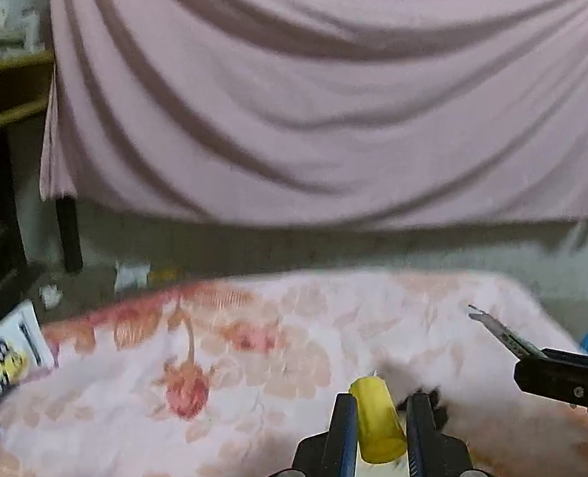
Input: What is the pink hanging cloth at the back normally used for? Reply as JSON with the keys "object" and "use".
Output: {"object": "pink hanging cloth", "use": "covering or screening off what is behind it"}
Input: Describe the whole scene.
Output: A gripper with dark fingers reaches in from the bottom edge, with a yellow object between its fingers, above a pale surface covered in a floral pattern. A plain pink cloth hangs in loose folds across the background. A dark object with a thin metallic piece sticking out of it is at the right edge, and part of some shelving shows at the left.
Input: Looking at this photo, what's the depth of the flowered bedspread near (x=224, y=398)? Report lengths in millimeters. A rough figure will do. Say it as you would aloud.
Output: One hundred ninety millimetres
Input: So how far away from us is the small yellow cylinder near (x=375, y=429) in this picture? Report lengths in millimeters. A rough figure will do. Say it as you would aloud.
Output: One hundred millimetres
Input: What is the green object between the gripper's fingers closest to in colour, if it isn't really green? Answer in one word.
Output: Yellow
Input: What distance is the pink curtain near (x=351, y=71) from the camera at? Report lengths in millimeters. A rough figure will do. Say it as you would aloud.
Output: Nine hundred millimetres
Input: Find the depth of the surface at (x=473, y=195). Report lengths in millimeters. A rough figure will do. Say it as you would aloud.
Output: Nine hundred ninety millimetres
